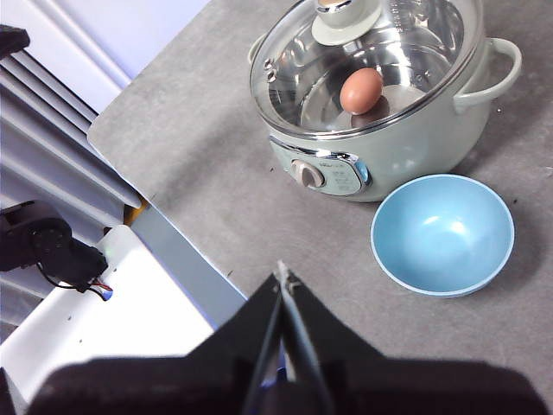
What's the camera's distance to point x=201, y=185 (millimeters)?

595 millimeters, roughly.

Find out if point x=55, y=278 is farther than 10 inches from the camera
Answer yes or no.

yes

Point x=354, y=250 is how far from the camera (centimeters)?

Estimated at 43.9 centimeters.

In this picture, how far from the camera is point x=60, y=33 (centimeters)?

Its depth is about 124.8 centimeters.

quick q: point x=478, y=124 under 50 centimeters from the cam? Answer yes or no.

yes

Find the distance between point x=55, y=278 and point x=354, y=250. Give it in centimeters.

Somewhere around 39.7 centimeters.

